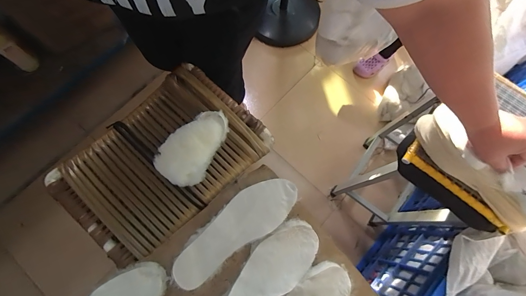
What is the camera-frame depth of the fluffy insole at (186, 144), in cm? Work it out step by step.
Edges: (220, 110), (179, 186)
True size parallel to the image plane ~ 17.5 cm
Size in the image = sqrt((220 - 179)**2 + (186 - 110)**2) = 86 px
Focal length ~ 260 px
Depth = focal length * true size / size in the image = 260 * 17.5 / 86 = 52.9 cm
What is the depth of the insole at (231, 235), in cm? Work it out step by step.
Edges: (171, 274), (293, 183)
True size parallel to the image plane ~ 28.0 cm
Size in the image = sqrt((293 - 171)**2 + (274 - 183)**2) = 152 px
Depth = focal length * true size / size in the image = 260 * 28.0 / 152 = 47.9 cm
